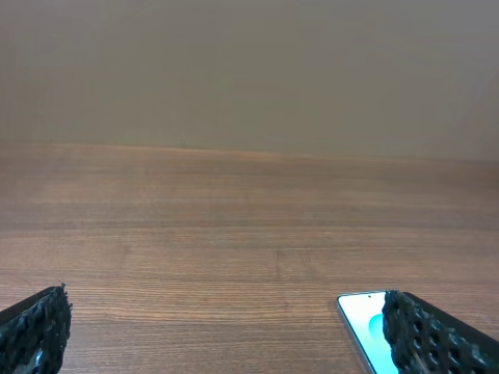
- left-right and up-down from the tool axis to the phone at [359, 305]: 117 mm right, then 163 mm down
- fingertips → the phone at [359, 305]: 257 mm
